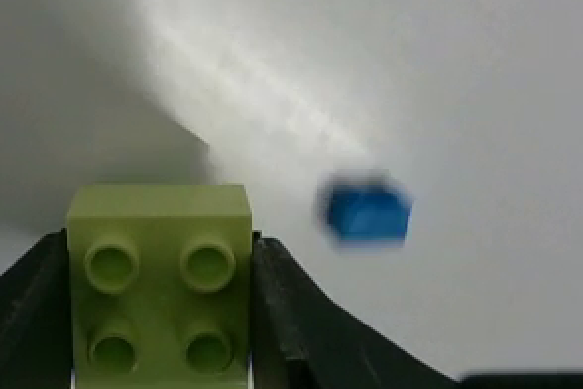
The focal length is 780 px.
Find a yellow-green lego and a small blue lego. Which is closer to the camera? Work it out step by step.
Yellow-green lego: pixel (161, 253), depth: about 13.5 cm
Small blue lego: pixel (369, 211), depth: about 16.6 cm
Depths: 13.5 < 16.6
Answer: yellow-green lego
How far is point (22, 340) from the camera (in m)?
0.10
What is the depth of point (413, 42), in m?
0.16
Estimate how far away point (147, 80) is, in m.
0.15
